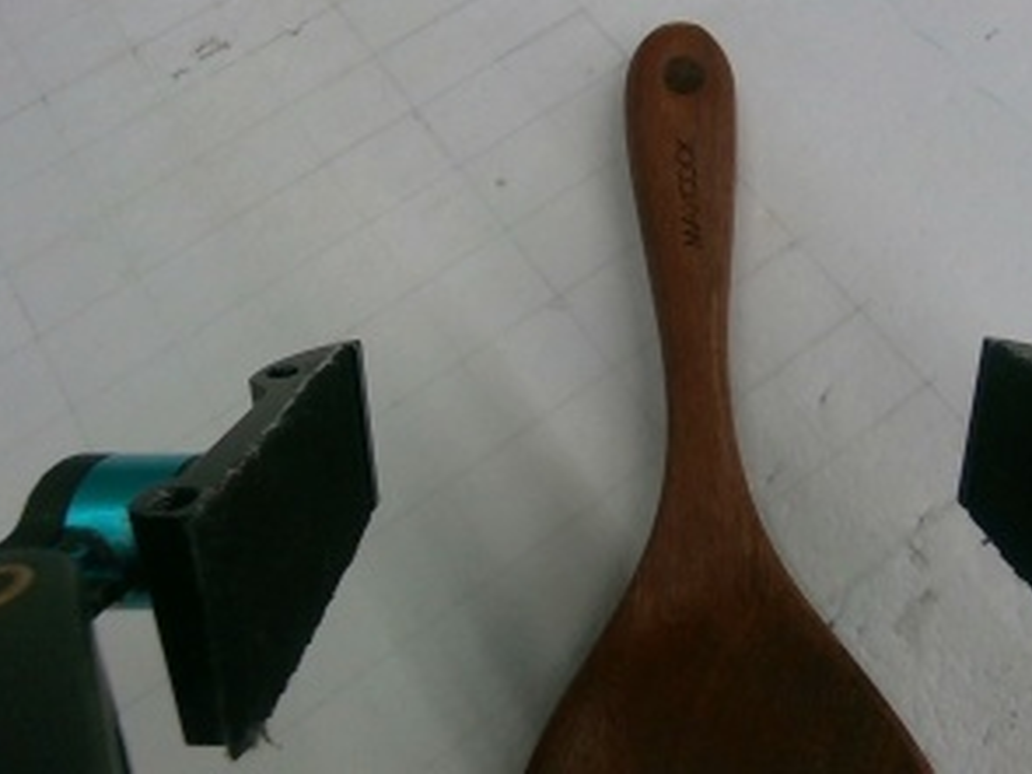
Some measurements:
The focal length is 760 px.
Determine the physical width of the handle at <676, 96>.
1.6 cm
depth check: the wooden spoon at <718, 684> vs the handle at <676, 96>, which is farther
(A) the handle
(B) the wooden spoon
(A)
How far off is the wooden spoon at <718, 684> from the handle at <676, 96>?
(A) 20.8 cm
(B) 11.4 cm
(B)
